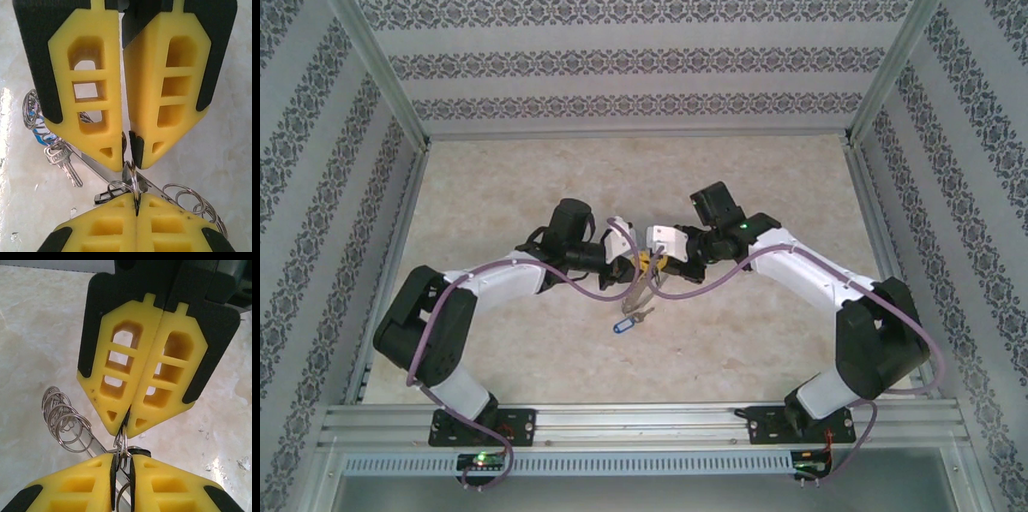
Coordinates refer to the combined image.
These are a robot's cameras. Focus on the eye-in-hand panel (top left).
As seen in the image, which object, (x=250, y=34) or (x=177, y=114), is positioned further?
(x=250, y=34)

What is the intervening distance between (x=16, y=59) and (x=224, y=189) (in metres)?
0.277

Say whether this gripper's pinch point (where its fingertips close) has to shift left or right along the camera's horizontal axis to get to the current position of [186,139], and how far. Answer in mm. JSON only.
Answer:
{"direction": "right", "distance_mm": 64}

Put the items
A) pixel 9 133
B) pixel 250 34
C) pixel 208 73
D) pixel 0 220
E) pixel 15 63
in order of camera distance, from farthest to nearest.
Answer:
1. pixel 250 34
2. pixel 15 63
3. pixel 9 133
4. pixel 0 220
5. pixel 208 73

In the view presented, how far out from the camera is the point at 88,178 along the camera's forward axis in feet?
0.699

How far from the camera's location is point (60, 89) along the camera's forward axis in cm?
6.4

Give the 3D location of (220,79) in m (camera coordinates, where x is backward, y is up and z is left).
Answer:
(-0.263, 0.061, -0.123)

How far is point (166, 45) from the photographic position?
6.4 centimetres

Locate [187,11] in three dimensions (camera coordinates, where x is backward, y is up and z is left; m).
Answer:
(-0.060, 0.034, -0.018)

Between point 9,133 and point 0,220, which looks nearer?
point 0,220

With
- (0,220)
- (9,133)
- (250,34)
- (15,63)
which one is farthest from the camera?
(250,34)

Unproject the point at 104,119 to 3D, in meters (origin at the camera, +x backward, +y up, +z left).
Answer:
(-0.079, 0.002, 0.008)

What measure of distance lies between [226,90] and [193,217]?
0.765ft

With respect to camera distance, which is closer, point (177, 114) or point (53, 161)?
point (177, 114)

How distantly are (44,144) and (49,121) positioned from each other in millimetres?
159

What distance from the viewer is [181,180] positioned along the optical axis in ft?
0.733

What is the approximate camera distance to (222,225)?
0.212m

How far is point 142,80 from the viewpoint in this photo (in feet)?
0.261

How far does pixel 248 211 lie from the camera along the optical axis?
22.3 centimetres

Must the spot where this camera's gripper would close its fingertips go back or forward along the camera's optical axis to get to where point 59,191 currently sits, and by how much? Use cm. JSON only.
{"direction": "forward", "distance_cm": 11.4}

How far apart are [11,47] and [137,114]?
0.719 feet

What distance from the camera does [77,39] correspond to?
59mm

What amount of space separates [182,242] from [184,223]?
0.40 inches

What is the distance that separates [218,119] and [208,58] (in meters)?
0.199

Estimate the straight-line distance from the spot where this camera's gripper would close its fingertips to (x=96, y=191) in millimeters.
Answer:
127

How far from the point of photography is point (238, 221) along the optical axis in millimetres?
219

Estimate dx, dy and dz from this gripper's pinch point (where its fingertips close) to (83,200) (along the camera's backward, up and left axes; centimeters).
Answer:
(-11.4, -3.8, 4.8)
